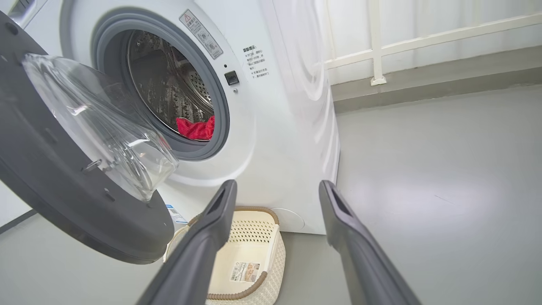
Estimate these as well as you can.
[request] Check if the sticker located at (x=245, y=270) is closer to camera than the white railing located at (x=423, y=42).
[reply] Yes
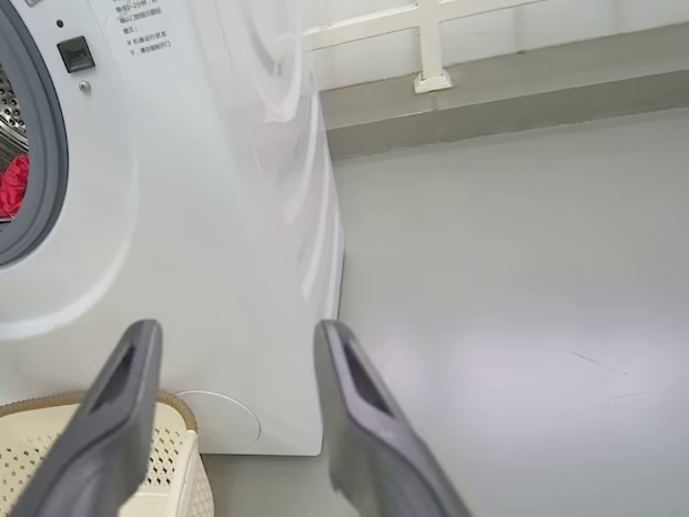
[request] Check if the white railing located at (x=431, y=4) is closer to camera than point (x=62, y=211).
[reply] No
